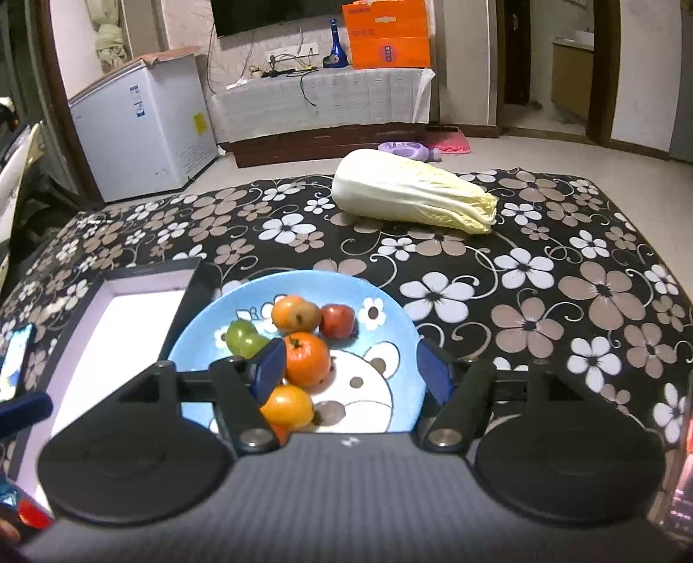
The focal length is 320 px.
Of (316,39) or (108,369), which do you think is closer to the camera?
(108,369)

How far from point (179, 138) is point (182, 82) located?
38.3cm

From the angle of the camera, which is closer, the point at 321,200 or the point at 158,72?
the point at 321,200

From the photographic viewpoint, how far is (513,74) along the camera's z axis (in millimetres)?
2431

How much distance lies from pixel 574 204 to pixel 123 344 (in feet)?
2.10

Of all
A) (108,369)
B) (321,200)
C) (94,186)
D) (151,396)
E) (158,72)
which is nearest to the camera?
(151,396)

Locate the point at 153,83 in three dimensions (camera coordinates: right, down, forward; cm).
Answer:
(-110.9, -102.7, 133.3)

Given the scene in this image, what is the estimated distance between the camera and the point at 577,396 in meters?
0.07

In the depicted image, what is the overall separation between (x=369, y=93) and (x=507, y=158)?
88.4cm

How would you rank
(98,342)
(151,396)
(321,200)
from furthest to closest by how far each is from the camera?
1. (321,200)
2. (98,342)
3. (151,396)

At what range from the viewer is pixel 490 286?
1.000 ft

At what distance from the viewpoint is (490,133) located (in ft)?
6.25

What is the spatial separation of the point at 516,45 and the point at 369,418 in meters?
3.40

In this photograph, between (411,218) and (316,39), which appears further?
(316,39)

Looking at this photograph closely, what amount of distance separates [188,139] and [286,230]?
1.82 meters

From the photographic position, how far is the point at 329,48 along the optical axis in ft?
5.55

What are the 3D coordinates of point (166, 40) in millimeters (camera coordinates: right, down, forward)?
(-1356, -1658, 1618)

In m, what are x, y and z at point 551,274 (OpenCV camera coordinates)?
(0.218, 0.009, 0.305)

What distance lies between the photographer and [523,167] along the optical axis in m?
1.57

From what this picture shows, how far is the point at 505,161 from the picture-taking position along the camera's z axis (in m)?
1.64

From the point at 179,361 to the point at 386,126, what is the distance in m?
1.66

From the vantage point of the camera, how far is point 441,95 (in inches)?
71.27

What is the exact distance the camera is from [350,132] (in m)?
1.68
